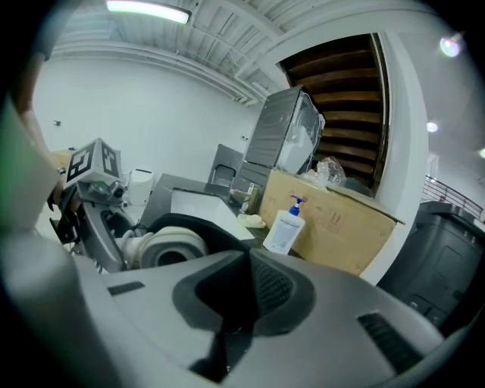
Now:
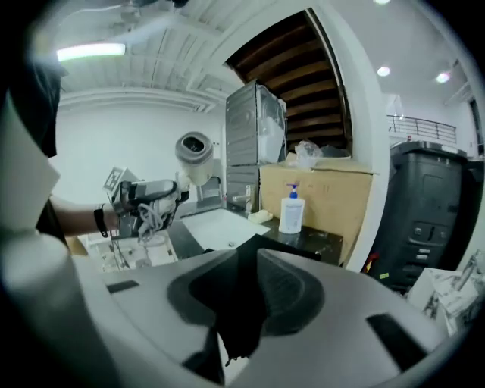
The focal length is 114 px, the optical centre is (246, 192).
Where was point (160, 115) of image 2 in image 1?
[202, 93]
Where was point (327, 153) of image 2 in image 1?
[350, 185]
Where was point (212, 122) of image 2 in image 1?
[249, 116]
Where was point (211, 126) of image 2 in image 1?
[246, 120]
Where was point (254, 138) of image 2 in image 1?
[280, 141]
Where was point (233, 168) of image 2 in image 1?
[249, 164]
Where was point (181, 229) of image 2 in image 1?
[165, 199]
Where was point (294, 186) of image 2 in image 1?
[299, 201]
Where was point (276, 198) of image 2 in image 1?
[275, 207]
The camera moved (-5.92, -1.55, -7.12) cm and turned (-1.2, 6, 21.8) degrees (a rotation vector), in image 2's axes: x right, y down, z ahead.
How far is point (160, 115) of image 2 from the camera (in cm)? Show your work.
Match in image 1: (202, 93)
Lens distortion: too large to triangulate
Estimated depth ~ 173.6 cm
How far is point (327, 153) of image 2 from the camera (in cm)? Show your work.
Match in image 1: (350, 185)
Lens distortion: too large to triangulate
Estimated depth ~ 104.9 cm
